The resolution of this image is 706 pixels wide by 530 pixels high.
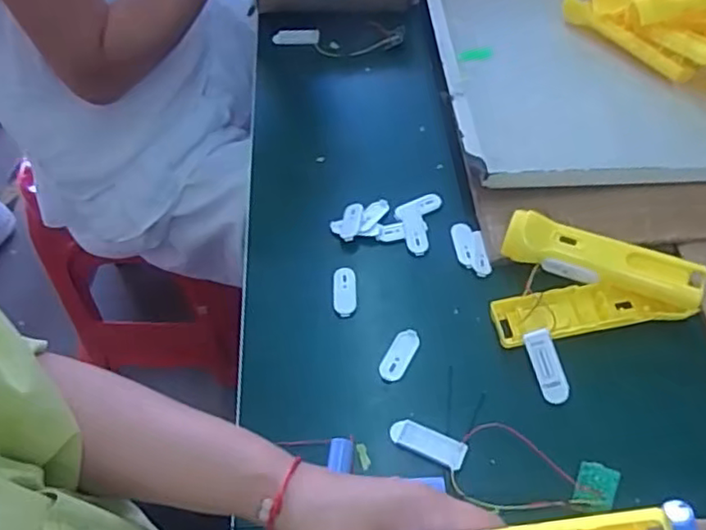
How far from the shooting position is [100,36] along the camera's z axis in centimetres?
66.8

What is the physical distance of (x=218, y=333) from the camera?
44.52 inches

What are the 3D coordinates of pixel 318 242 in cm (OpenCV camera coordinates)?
(-3.3, -2.2, 60.2)

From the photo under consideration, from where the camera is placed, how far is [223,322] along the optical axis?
1.132 m

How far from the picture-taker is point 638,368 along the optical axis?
50.8 centimetres

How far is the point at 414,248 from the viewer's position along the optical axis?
594 millimetres

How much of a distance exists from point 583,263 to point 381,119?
27.9 cm

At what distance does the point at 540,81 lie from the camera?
2.433 ft

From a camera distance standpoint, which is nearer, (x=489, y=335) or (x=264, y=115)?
(x=489, y=335)

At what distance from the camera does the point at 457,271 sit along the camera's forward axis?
57.8 centimetres

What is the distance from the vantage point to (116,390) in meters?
0.364

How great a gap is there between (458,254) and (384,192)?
10.1 cm

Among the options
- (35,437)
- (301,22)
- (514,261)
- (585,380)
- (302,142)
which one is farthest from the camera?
(301,22)

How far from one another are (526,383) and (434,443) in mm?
92

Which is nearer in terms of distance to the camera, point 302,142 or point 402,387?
point 402,387

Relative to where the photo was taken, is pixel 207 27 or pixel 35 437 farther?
pixel 207 27

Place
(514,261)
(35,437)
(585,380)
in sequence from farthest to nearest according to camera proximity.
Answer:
1. (514,261)
2. (585,380)
3. (35,437)

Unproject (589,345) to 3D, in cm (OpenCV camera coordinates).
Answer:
(19.5, 6.7, 52.1)

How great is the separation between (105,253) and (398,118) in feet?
1.572

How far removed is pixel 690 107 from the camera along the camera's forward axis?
0.658 m

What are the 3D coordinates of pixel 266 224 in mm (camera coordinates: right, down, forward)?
(-85, -40, 621)

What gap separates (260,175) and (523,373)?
13.22 inches

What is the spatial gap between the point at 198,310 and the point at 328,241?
0.595 metres
